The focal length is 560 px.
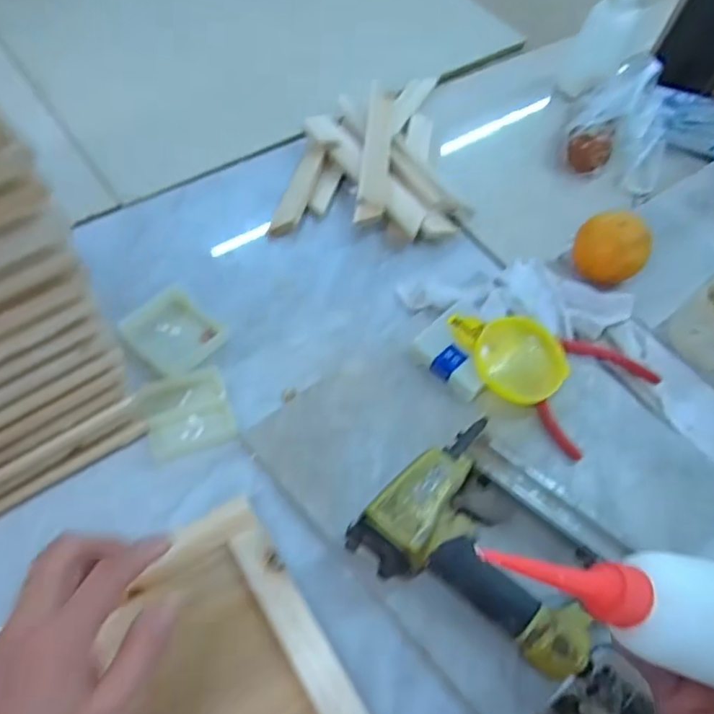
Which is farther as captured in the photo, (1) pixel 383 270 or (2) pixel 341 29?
(2) pixel 341 29

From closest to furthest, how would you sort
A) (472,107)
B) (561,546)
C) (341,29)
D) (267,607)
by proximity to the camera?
(267,607) → (561,546) → (472,107) → (341,29)

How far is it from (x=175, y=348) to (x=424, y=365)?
0.226m

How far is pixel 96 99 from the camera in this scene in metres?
0.764

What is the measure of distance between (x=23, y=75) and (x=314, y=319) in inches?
19.84

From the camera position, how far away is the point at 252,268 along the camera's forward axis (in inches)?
22.38

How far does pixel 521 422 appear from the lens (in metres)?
0.487

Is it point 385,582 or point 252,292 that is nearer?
point 385,582

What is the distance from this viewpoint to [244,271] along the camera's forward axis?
56.6cm

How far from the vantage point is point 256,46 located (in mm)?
946

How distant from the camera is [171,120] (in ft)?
2.621

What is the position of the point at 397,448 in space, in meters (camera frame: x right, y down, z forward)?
(0.033, 0.080, 0.465)

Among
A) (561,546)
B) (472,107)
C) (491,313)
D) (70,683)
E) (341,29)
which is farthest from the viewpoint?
(341,29)

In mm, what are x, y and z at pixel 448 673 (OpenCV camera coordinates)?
(65, 226, 368)

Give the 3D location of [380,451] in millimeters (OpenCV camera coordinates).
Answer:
(18, 82, 461)

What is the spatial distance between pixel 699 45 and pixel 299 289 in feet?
1.887

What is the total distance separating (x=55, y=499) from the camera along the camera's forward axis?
406 mm

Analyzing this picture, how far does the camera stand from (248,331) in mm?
525

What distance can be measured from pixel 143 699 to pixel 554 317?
1.574 ft

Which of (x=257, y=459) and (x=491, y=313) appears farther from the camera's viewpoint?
(x=491, y=313)

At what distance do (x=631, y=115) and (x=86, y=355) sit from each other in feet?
2.068

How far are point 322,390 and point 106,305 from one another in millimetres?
213

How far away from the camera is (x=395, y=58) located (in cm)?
92.7
